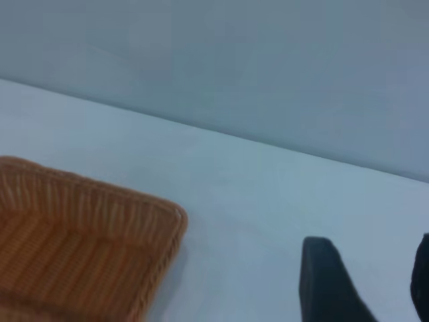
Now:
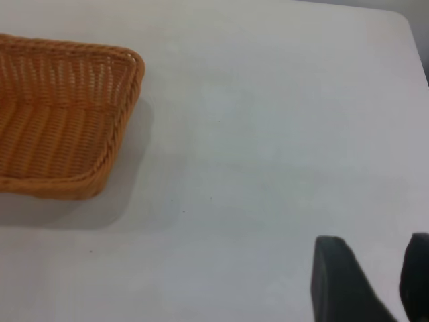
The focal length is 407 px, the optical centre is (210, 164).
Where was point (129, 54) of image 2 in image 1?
[176, 210]
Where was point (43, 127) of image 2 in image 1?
[87, 259]
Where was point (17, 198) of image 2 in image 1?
out of view
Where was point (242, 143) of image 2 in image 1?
[266, 305]
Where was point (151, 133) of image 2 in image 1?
[182, 278]
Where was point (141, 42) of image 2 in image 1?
[188, 183]
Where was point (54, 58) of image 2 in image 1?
[110, 200]
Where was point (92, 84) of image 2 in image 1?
[138, 226]
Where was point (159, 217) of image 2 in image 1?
out of view
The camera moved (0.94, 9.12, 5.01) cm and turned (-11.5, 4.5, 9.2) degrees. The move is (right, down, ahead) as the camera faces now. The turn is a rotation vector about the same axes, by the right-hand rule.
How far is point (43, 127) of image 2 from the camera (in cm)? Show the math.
In image 1: (87, 259)
Lens distortion: small
With the camera's turn undone = (87, 259) rotated by (11.5, -4.5, -9.2) degrees = (66, 198)
Parallax in y = 198 - 127 = 71 px
Pixels from centre = 198 - 164 = 34 px
Depth = (focal length * move down - pixels from centre * move ahead) / parallax = (407 * 9.12 - 34 * 5.01) / 71 = (3711.84 - 170.34) / 71 = 3541.5 / 71 = 49.9 cm
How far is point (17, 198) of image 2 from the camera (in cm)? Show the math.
In image 1: out of view, so can't triangulate
Depth by eye: about 46.9 cm
